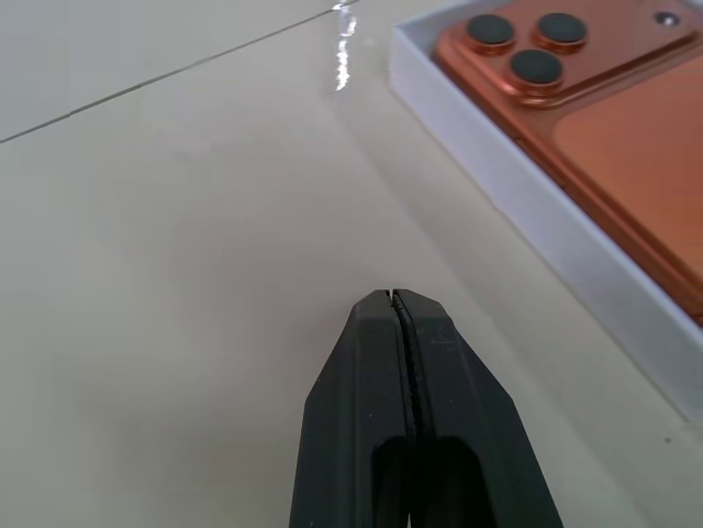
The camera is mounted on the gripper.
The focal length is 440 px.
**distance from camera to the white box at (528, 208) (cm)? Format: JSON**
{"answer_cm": 11.4}

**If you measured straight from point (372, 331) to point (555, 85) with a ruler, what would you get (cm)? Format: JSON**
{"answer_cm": 8.9}

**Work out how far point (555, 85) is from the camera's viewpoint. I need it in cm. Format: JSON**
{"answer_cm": 11.4}

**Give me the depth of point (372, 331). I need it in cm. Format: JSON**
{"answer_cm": 7.2}

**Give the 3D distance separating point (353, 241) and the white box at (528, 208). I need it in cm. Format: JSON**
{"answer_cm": 4.7}

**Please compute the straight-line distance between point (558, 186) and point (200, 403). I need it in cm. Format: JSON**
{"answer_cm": 9.9}

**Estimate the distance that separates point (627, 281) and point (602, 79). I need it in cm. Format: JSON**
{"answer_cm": 6.0}

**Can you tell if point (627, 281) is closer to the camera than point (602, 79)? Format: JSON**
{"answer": true}

